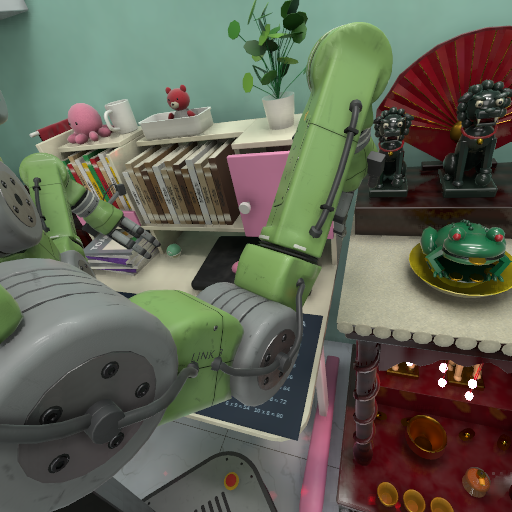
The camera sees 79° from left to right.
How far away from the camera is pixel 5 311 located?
118 mm

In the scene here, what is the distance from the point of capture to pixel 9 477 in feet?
0.397

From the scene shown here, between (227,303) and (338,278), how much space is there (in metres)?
1.096

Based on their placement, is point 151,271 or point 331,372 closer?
point 151,271

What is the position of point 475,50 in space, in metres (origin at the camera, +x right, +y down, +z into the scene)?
(0.447, -0.418, 0.634)

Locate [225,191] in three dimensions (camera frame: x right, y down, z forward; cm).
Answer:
(-8.3, -17.6, 85.0)

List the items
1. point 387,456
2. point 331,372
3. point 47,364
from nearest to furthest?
point 47,364 → point 387,456 → point 331,372

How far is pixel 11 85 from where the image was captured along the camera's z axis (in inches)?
48.28

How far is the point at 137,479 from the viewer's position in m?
1.245

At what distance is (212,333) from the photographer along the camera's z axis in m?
0.223

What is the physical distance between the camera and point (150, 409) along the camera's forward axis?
0.496 feet

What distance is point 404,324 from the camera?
0.539 metres

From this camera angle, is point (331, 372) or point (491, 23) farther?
point (331, 372)

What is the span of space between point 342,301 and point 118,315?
522 mm

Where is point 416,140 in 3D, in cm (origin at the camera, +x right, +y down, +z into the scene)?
(39.8, -28.7, 77.4)

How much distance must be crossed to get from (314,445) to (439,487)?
0.401 m

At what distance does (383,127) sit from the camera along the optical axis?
0.659 m

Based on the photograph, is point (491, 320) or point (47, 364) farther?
point (491, 320)

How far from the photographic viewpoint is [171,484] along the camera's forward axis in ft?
3.235

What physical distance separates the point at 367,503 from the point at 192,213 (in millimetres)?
1020

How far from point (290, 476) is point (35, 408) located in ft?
4.275

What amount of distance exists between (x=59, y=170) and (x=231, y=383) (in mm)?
586

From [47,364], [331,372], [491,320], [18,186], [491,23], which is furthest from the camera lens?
[331,372]
